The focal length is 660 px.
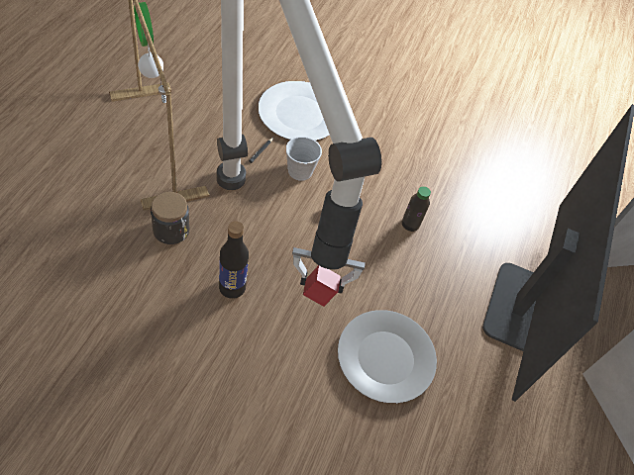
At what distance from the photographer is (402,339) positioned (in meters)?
1.453

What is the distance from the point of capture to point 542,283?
1409mm

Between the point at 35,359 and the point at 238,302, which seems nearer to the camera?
the point at 35,359

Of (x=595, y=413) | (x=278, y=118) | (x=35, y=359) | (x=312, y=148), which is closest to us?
(x=35, y=359)

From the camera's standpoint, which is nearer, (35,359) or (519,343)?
(35,359)

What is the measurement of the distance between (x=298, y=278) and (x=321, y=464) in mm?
422

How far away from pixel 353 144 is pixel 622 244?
3.082ft

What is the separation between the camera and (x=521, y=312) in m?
1.511

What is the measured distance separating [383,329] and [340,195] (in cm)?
57.3

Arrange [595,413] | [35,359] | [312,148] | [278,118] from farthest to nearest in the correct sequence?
1. [278,118]
2. [312,148]
3. [595,413]
4. [35,359]

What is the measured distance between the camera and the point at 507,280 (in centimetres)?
157.6

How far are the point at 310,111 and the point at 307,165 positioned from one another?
0.880ft

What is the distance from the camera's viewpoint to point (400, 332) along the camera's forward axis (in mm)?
1460

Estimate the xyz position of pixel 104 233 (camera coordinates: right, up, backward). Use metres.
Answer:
(-0.489, 0.010, -1.512)

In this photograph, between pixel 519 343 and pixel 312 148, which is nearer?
pixel 519 343

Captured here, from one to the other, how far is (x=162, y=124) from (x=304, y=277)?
83.3 cm

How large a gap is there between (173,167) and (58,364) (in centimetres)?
48.8

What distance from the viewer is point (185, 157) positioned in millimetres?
1672

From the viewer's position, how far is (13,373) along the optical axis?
1.299m

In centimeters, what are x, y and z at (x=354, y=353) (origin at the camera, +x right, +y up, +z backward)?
(8.0, -25.0, -141.4)

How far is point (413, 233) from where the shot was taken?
1632 mm

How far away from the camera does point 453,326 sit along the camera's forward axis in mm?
1495

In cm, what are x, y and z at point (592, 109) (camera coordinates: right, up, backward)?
(83.7, 38.9, -199.4)
